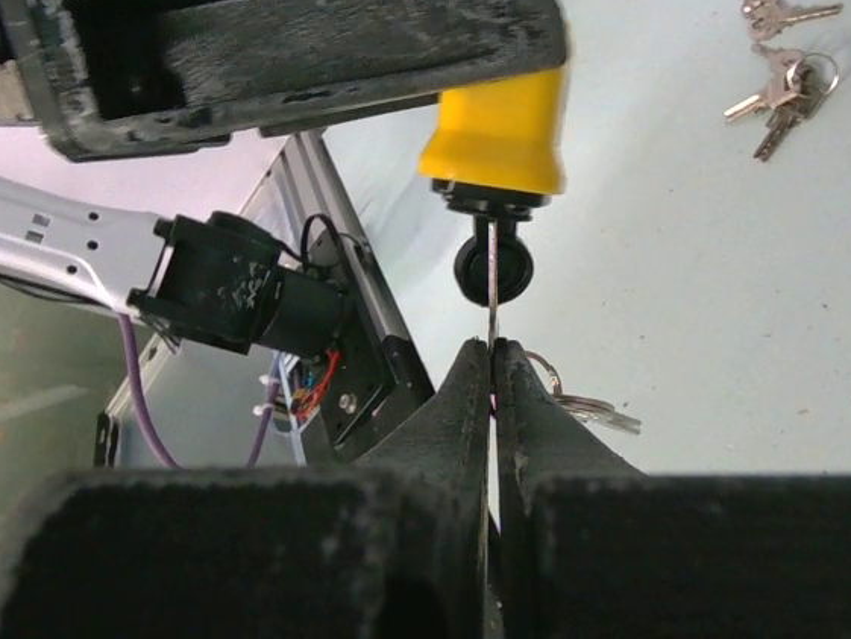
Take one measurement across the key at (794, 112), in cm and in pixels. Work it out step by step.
True size ≈ 4.7 cm
Edge pixels: (765, 162), (817, 74)
Apparent size = √((817 - 765)² + (162 - 74)²) = 102 px
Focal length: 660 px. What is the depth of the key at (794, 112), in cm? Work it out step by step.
Distance = focal length × true size / apparent size = 660 × 4.7 / 102 = 30.4 cm
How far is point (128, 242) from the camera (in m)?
0.406
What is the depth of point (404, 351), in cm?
45.8
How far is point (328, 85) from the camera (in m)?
0.110
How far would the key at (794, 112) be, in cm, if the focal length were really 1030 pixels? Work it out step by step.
Distance = focal length × true size / apparent size = 1030 × 4.7 / 102 = 47.5 cm
